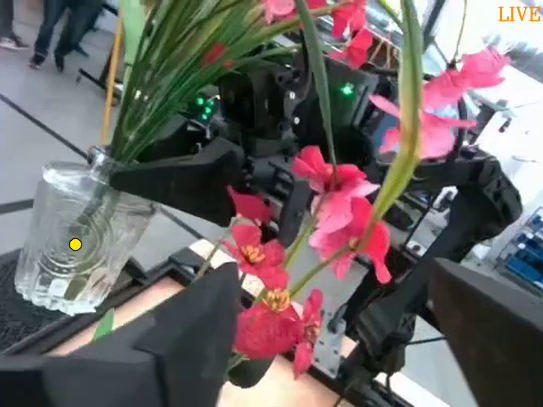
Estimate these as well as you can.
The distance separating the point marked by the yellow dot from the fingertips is 18 centimetres.
